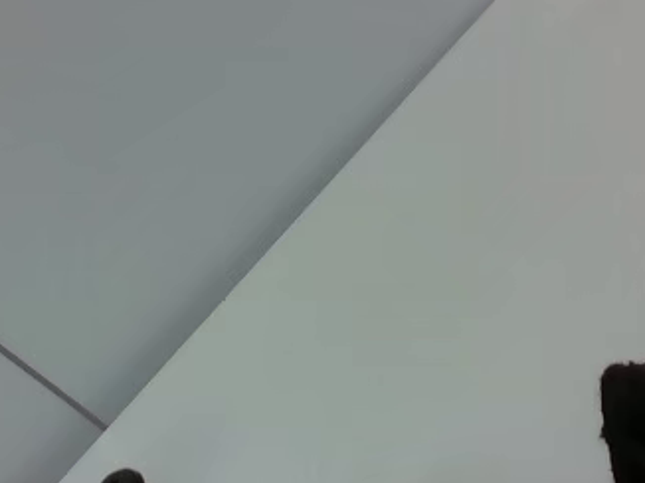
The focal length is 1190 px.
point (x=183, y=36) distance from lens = 69.1cm
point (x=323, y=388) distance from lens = 60.9cm
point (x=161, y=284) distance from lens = 72.8cm
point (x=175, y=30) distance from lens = 68.8cm
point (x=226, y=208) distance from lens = 73.4cm
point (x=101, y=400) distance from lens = 73.3cm
